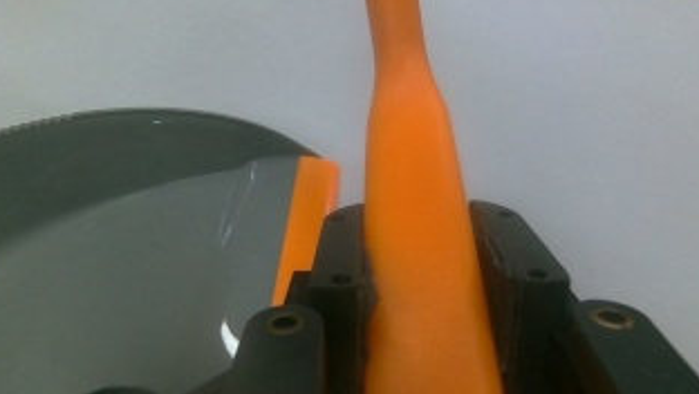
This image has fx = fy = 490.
[request] Quick sanity check: the surface at 162,363 more than 4.7 inches out from the camera? Write 1 for yes and 0 for no.
[reply] 1
[request] how far apart the surface at 231,151 and the surface at 485,59
Give it in inches. Roughly is fine.
[reply] Somewhere around 6 inches.
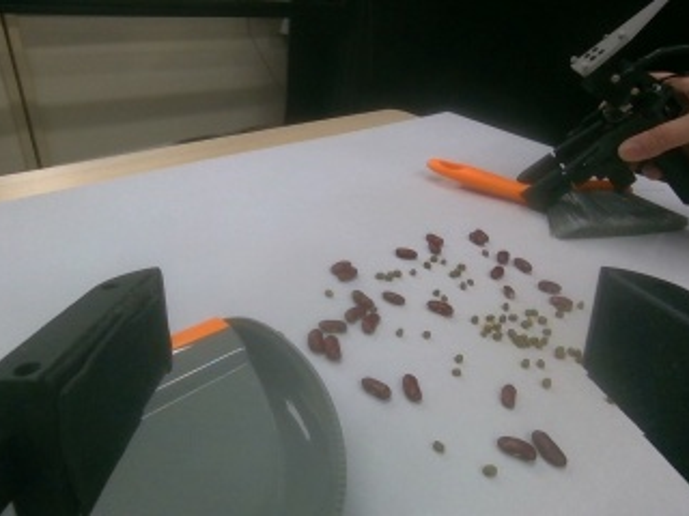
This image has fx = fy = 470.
[request] Quick sanity check: the surface at 201,72 more than 29 inches out from the camera? Write 1 for yes and 0 for no.
[reply] 1
[request] how far apart the surface at 141,467 and the surface at 612,244
Give it in inches. Roughly is fine.
[reply] Somewhere around 15 inches.
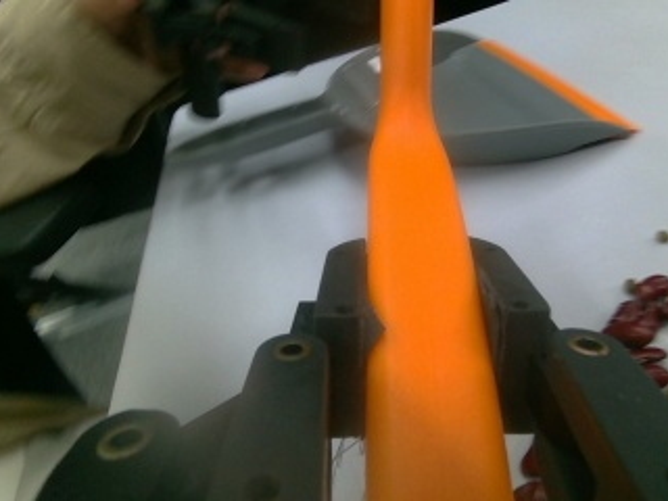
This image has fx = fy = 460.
[request] Quick sanity check: the surface at 178,63 more than 5 inches out from the camera? Write 1 for yes and 0 for no.
[reply] 1
[request] how far apart the surface at 203,107 and the surface at 531,220
Give it in inches. Roughly is fine.
[reply] Somewhere around 10 inches.
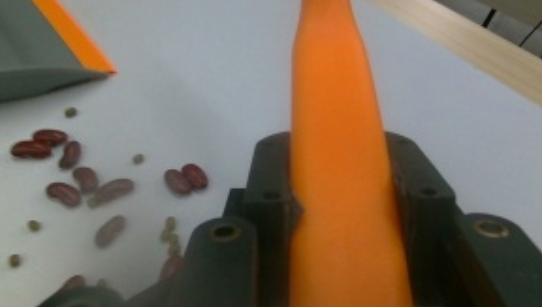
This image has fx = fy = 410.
[request] Quick sanity check: the surface at 234,247 more than 1.7 inches out from the camera? Write 1 for yes and 0 for no.
[reply] 1
[request] how far apart the surface at 159,140 and the surface at 192,159
Give it in inches. Roughly is fine.
[reply] Somewhere around 1 inch.
